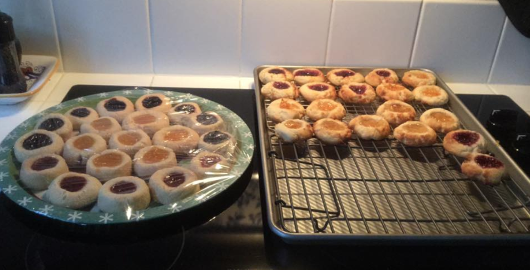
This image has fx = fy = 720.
1. Camera-to-jam-filled cookie @ column 484, row 168 range in millimeters?
Approx. 972 mm
2. How long is the jam-filled cookie @ column 484, row 168 from one end to the other in millimeters?
Approx. 58 mm
3. The baked pastry @ column 73, row 190 — how long is it in millimeters?
Approx. 73 mm
4. Distance of the baked pastry @ column 73, row 190 relative to the jam-filled cookie @ column 484, row 168 in millimeters?
Approx. 537 mm
